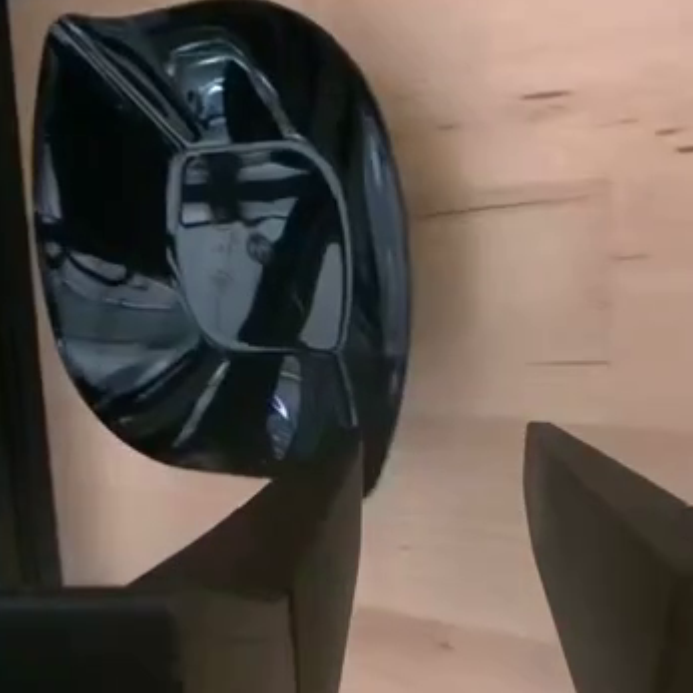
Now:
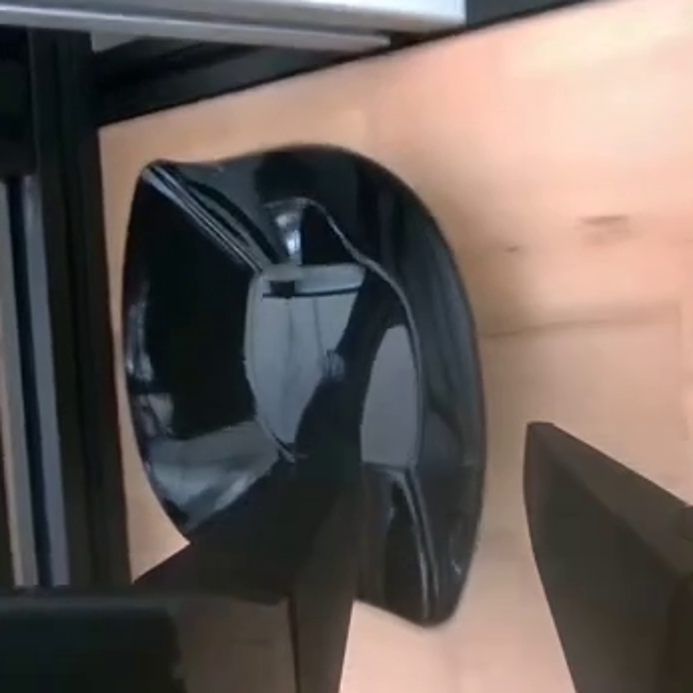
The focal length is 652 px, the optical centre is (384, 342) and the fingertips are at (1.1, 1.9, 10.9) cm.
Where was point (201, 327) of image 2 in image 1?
[119, 203]
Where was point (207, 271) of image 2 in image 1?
[122, 143]
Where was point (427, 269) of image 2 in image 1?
[359, 149]
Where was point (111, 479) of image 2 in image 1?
[29, 376]
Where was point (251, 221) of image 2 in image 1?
[171, 86]
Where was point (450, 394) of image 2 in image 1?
[378, 280]
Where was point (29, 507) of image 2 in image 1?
out of view
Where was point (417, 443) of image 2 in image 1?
[343, 328]
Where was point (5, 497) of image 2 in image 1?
out of view
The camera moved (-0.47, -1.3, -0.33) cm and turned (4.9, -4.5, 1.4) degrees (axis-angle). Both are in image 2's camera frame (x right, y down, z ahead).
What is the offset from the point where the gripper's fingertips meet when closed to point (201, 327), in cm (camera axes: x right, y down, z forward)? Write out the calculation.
Match in image 1: (119, 203)
Lens distortion: small
With the camera's turn undone = (119, 203) rotated by (-4.9, 4.5, -1.4) degrees = (178, 269)
Shift in y = 269 - 327 = -58 px
Pixels from centre = 269 - 342 = -73 px
Depth = (focal length * move down - pixels from centre * move ahead) / shift = (652 * (-1.3) - (-73) * (-0.33)) / (-58) = (-847.6 - 24.09) / (-58) = -871.69 / (-58) = 15.0 cm
Right of the camera = (x - centre x) * depth / focal length = (201 - 384) * 15.0 / 652 = -4.2 cm
Down from the camera = (y - centre y) * depth / focal length = (327 - 342) * 15.0 / 652 = -0.3 cm
From the fingertips = (right, down, depth) - fingertips = (-4.2, -0.3, 15.0) - (1.1, 1.9, 10.9) = (-5.3, -2.2, 4.1) cm
Between the fingers? no
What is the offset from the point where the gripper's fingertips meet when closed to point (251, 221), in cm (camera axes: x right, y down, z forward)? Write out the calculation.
Match in image 1: (171, 86)
Lens distortion: small
With the camera's turn undone = (171, 86) rotated by (-4.9, 4.5, -1.4) degrees = (226, 158)
Shift in y = 158 - 221 = -63 px
Pixels from centre = 158 - 342 = -184 px
Depth = (focal length * move down - pixels from centre * move ahead) / shift = (652 * (-1.3) - (-184) * (-0.33)) / (-63) = (-847.6 - 60.72) / (-63) = -908.32 / (-63) = 14.4 cm
Right of the camera = (x - centre x) * depth / focal length = (251 - 384) * 14.4 / 652 = -2.9 cm
Down from the camera = (y - centre y) * depth / focal length = (221 - 342) * 14.4 / 652 = -2.7 cm
From the fingertips = (right, down, depth) - fingertips = (-2.9, -2.7, 14.4) - (1.1, 1.9, 10.9) = (-4.0, -4.6, 3.5) cm
Between the fingers? no
